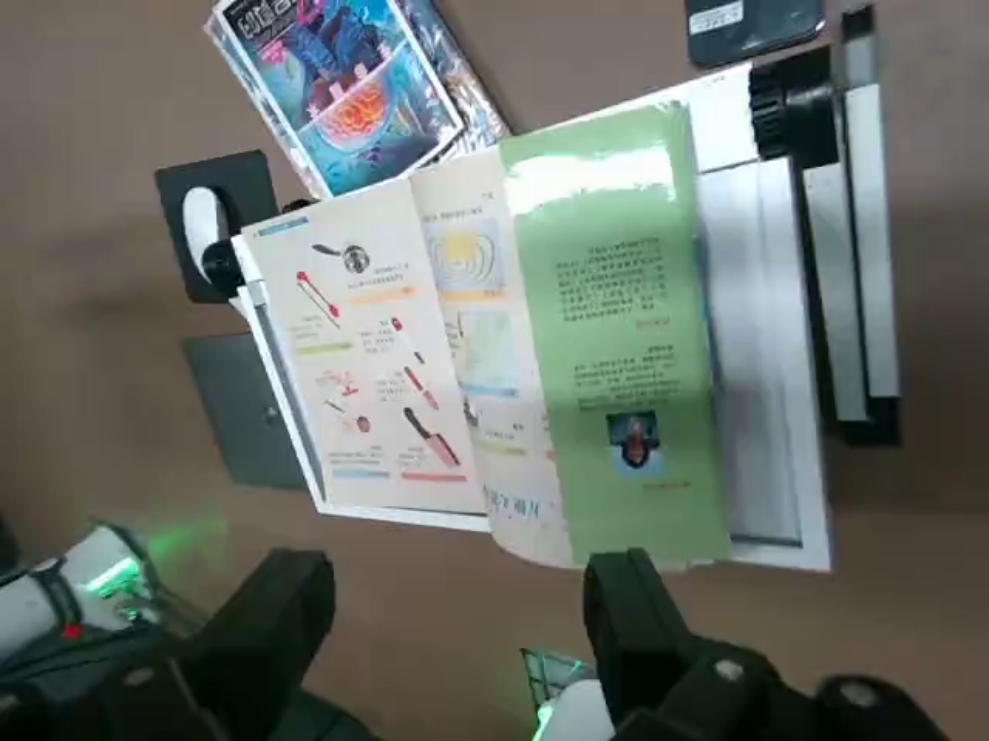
In a top-to-bottom list of what's in the photo, would the book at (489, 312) be placed after the dark phone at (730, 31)?
=> yes
If the dark phone is going to bump into the book by moving sideways, it has to move which way in the picture, right or left?
=> left
If the camera had to dodge the dark phone, which way should it dodge, left or right?
=> left
